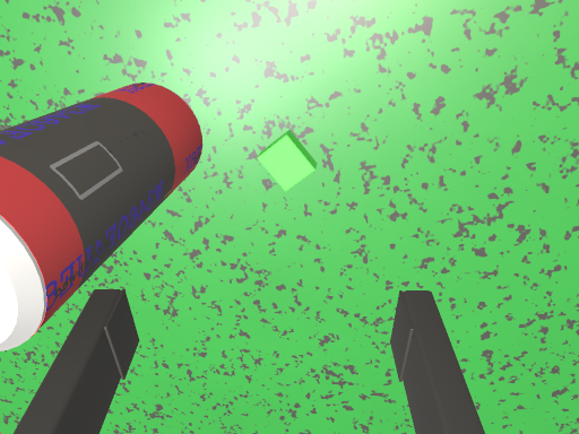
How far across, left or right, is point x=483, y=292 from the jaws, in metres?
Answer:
right by 0.115
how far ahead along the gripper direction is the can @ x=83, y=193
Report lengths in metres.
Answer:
0.008
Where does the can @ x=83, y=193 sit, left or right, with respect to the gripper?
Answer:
left
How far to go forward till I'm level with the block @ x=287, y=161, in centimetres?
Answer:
9.0
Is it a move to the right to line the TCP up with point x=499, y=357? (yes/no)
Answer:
yes
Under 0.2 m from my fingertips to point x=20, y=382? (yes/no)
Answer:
no
